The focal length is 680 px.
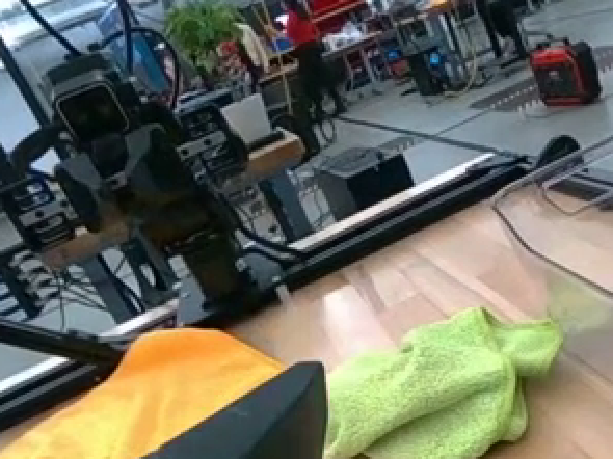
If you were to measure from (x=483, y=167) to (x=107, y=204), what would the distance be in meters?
0.447

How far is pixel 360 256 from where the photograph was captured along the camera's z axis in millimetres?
778

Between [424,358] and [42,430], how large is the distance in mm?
434

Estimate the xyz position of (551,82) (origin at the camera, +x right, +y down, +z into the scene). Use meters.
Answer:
(1.518, -0.927, 4.087)

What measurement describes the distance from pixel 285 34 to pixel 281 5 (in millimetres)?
192

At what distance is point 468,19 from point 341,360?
4.809 meters

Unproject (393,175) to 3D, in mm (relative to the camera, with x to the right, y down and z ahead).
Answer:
(310, -189, 2390)

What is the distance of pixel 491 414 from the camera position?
359 millimetres

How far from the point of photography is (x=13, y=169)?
23.63 inches

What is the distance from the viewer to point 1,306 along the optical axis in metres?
2.163

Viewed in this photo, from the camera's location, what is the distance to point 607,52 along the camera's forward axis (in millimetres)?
4257

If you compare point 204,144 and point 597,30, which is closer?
point 204,144

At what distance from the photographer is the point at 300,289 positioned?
2.513 feet

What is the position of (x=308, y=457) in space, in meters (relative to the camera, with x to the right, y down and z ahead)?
(0.000, 0.031, 0.093)

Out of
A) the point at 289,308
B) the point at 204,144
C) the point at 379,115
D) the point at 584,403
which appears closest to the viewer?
the point at 584,403

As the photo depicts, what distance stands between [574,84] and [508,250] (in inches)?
146.01

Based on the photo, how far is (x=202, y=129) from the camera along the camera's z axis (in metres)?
0.630

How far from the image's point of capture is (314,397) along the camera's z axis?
0.314 ft

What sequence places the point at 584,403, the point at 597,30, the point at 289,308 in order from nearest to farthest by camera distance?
the point at 584,403 < the point at 289,308 < the point at 597,30

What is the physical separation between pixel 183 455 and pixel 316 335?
560 mm

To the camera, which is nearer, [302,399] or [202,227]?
[302,399]

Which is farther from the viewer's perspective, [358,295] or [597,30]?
[597,30]

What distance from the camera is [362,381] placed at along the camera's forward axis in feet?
1.353
